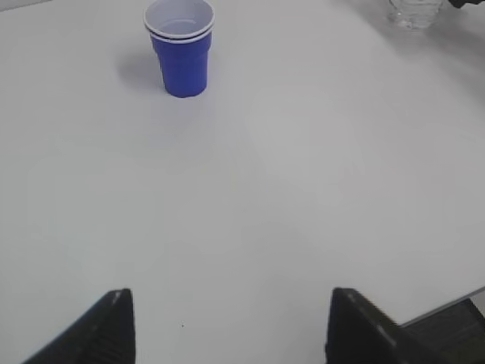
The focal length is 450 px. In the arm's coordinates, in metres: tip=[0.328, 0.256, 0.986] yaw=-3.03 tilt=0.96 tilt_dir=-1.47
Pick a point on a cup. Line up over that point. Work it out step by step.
Cup: at (179, 51)
Going straight down, the gripper lands: below the image
Error right in the image ≈ -0.043 m
Error up in the image ≈ 0.334 m
Image right, in the arm's axes = (cos(yaw), sin(yaw)) = (cos(-3.03), sin(-3.03)) = (-0.994, -0.111)
Image up, in the arm's axes = (-sin(yaw), cos(yaw)) = (0.111, -0.994)
Move = error right * image right + error up * image up = -0.043 * (-0.994, -0.111) + 0.334 * (0.111, -0.994) = (0.080, -0.327) m
Target = tip + move = (0.328, 0.256) + (0.080, -0.327) = (0.408, -0.071) m
Distance to move = sqrt(0.080^2 + (-0.327)^2) = 0.337 m
Lined up to begin with (within 0.02 m)? 0.337 >= 0.02, so no
